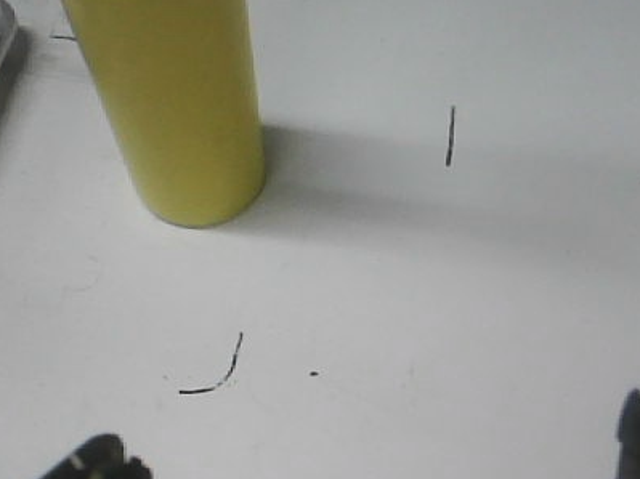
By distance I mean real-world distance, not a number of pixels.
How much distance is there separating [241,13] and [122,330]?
0.145 m

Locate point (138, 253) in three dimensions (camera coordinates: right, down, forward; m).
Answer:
(-0.082, 0.007, 0.365)

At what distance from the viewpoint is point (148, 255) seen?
0.365 meters

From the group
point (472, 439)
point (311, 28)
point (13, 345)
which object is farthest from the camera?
point (311, 28)

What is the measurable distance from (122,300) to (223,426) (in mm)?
75

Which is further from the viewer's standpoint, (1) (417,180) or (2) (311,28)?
(2) (311,28)

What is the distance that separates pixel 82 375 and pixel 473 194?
0.197 meters

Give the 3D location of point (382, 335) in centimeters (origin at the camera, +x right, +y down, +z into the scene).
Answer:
(2.7, 4.2, 34.4)

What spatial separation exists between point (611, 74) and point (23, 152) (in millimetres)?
303

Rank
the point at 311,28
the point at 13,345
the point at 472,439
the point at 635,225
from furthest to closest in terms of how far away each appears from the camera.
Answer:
the point at 311,28 > the point at 635,225 > the point at 13,345 > the point at 472,439

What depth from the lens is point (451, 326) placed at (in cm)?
34.6

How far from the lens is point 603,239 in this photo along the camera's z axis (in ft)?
1.208

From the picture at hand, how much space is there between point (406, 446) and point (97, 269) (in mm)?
158

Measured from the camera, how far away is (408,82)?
0.417 metres

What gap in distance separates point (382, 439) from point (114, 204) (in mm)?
167

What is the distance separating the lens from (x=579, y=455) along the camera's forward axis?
1.035ft

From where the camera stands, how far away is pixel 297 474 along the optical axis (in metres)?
0.313

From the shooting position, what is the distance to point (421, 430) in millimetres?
322

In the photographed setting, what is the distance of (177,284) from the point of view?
0.357 metres

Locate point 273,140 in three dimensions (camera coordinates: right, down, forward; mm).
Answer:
(-23, -49, 398)

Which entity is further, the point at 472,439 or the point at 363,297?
the point at 363,297

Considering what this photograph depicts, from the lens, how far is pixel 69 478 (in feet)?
0.319
